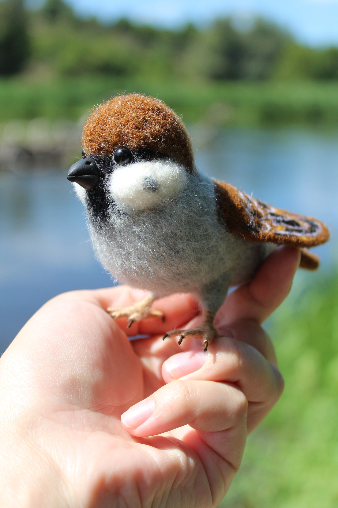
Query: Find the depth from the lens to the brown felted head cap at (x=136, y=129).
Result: 14.9 centimetres
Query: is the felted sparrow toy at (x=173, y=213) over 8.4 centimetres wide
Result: no
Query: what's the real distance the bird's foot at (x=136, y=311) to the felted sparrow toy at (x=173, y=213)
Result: 6.7 centimetres
